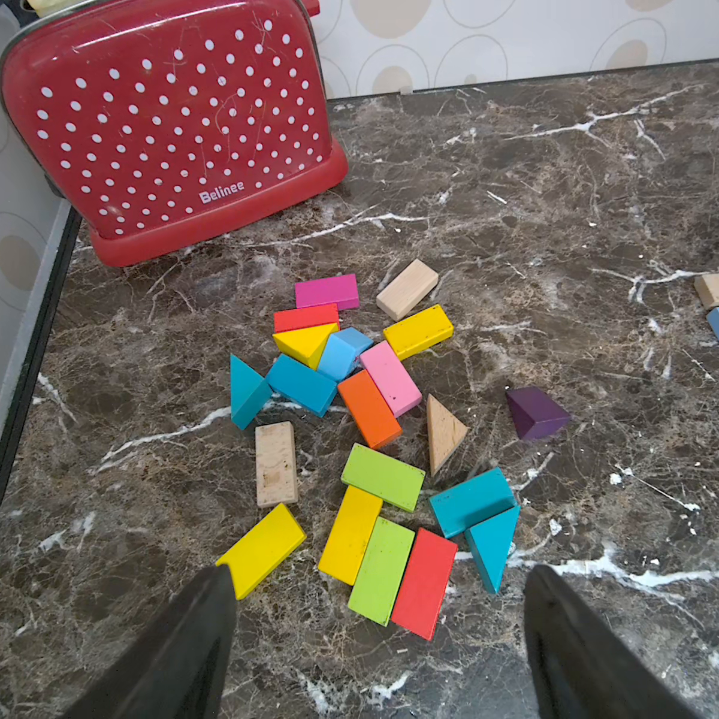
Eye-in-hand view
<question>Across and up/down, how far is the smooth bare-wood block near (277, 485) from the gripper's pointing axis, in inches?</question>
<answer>left 2.9; down 5.3</answer>
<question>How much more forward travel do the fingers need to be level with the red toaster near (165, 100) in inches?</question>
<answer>12.3</answer>
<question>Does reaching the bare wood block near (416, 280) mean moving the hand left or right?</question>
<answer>right</answer>
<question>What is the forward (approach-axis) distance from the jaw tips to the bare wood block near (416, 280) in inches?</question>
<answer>12.6</answer>
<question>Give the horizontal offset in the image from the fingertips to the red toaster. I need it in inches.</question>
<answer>left 6.5</answer>
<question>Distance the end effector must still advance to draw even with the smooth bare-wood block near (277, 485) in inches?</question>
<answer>6.9</answer>
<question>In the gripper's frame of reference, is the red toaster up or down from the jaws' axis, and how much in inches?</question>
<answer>up 4.6</answer>
